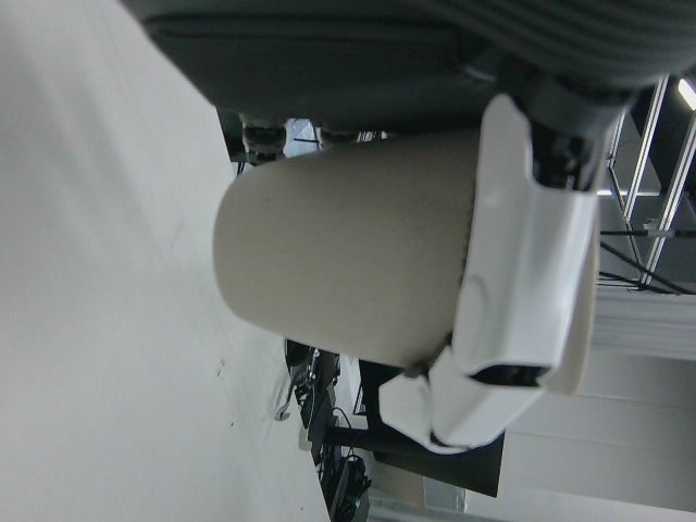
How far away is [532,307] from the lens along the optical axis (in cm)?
7.9

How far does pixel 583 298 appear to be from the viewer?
0.088 meters

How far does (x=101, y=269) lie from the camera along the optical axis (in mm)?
363

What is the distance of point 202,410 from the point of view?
512 millimetres

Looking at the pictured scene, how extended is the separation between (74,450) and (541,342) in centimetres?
36.8

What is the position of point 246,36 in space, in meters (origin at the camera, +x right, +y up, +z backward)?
(-0.015, 0.033, -0.075)

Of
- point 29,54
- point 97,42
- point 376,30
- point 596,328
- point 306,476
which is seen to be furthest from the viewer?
point 306,476

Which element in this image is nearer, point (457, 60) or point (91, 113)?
point (457, 60)

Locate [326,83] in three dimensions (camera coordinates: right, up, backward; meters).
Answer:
(-0.004, 0.028, -0.080)

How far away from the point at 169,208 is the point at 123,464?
0.212 meters

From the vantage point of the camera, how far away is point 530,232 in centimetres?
7.5

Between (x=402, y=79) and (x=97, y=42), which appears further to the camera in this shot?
(x=97, y=42)

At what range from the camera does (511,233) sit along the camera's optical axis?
77 mm

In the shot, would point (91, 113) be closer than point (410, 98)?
No

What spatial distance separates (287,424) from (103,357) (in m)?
0.429

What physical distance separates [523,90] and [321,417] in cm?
89.8

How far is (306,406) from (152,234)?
496 mm

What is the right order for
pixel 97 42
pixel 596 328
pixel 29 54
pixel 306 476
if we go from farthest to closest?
1. pixel 306 476
2. pixel 596 328
3. pixel 97 42
4. pixel 29 54

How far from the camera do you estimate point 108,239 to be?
0.367 m

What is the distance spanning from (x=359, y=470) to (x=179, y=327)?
2.803 ft

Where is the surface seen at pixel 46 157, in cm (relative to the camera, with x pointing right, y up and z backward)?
(-18.8, 6.3, -31.1)

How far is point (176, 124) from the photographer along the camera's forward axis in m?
0.438

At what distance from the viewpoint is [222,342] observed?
543mm
